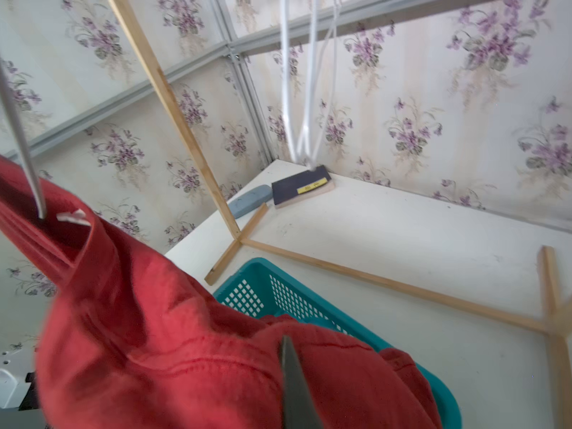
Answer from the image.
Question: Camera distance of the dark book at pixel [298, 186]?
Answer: 75.1 cm

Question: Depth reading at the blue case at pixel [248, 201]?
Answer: 74.7 cm

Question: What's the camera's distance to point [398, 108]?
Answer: 55.4 cm

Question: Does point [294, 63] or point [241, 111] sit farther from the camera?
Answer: Point [241, 111]

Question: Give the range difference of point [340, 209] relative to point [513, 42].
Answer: 26.3 cm

